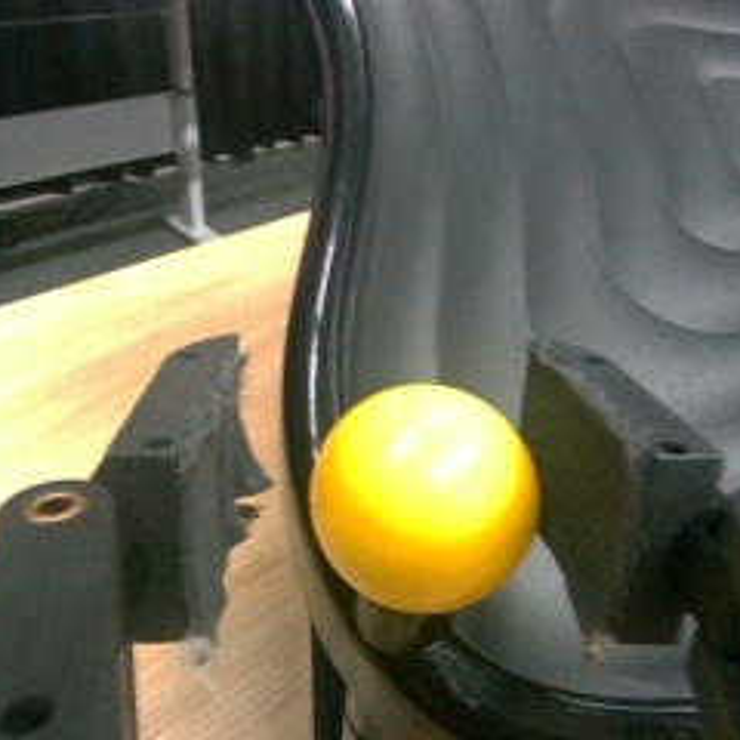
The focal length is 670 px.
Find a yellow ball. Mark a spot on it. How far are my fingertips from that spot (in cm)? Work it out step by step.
Where the fingertips would meet: at (377, 415), depth ≈ 11.4 cm
Yellow ball: at (423, 476), depth ≈ 8.3 cm
Forward = object depth - fingertip depth = 8.3 - 11.4 = -3.1 cm
Right of the fingertips ≈ 0.3 cm
Down from the fingertips ≈ 0.6 cm
Straight-line distance = sqrt(forward^2 + right^2 + down^2) = sqrt((-3.1)^2 + 0.3^2 + 0.6^2) = 3.2 cm
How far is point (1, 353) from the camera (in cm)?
35.7
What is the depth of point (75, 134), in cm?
161.0
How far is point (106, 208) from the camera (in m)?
2.053
